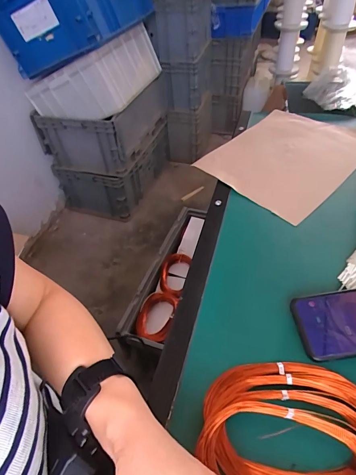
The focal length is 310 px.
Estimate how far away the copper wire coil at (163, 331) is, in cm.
96.1
